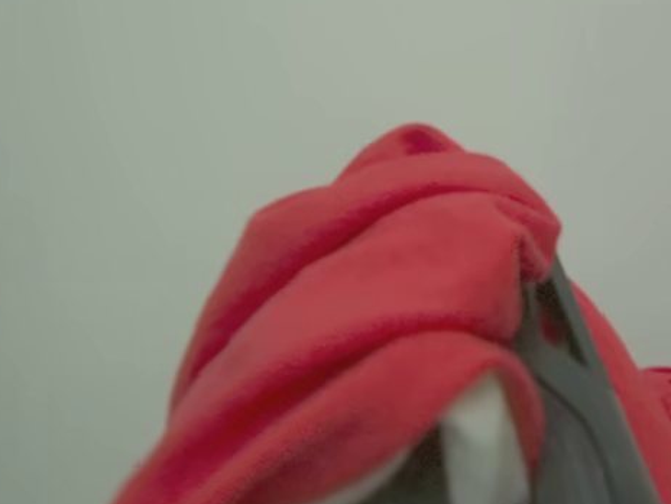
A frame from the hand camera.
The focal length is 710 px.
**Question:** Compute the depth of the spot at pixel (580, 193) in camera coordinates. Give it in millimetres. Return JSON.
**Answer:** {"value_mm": 614}

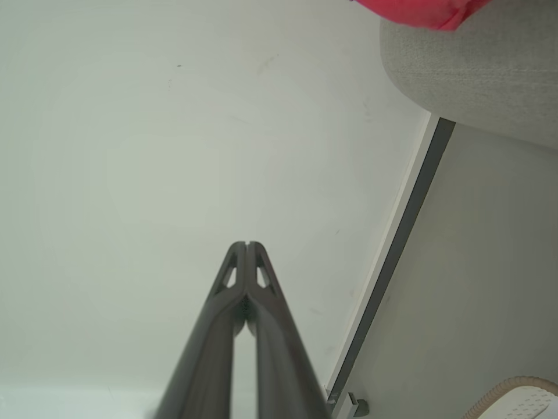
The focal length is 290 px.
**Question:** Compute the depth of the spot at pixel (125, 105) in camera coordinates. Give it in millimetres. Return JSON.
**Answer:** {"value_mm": 545}

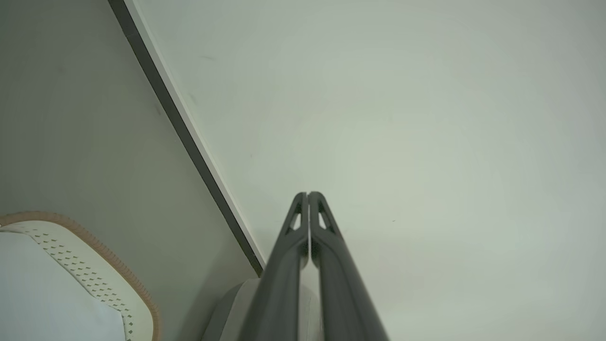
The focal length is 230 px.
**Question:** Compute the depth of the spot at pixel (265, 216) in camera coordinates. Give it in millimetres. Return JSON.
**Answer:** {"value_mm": 836}

